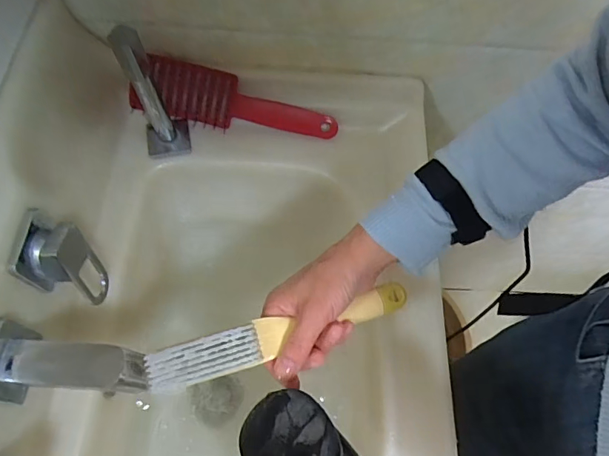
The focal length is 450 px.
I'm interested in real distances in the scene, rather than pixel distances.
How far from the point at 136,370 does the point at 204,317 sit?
0.617 feet

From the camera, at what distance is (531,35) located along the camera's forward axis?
0.529 meters

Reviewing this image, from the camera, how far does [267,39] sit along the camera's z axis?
52.2 centimetres

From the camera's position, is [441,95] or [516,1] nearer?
[516,1]

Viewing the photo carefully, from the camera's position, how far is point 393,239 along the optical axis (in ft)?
1.189

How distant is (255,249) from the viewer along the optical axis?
0.609 metres

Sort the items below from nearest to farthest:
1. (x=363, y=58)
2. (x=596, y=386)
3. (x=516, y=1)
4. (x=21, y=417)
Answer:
(x=596, y=386), (x=21, y=417), (x=516, y=1), (x=363, y=58)

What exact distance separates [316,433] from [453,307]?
3.189ft

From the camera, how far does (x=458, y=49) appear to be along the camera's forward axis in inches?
21.32

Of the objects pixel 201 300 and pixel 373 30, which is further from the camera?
pixel 201 300

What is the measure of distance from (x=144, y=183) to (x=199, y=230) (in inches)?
3.67

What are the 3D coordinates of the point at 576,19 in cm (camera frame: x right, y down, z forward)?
(30.8, -23.6, 51.1)

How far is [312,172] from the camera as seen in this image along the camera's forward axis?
57.1 centimetres

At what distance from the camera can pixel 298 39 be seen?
52.2 centimetres

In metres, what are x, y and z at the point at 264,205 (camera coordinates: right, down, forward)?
(-0.052, -0.030, 0.597)

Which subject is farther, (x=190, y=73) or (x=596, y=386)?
(x=190, y=73)

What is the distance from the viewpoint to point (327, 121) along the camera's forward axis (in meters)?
0.579

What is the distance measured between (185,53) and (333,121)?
0.198 metres

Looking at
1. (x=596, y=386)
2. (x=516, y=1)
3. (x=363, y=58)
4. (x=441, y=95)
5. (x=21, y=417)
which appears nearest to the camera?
(x=596, y=386)

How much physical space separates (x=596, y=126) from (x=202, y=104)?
1.375 feet

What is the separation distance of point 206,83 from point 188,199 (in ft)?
0.489

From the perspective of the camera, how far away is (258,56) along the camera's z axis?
1.793 feet

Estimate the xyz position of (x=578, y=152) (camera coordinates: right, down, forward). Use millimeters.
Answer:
(196, -54, 323)
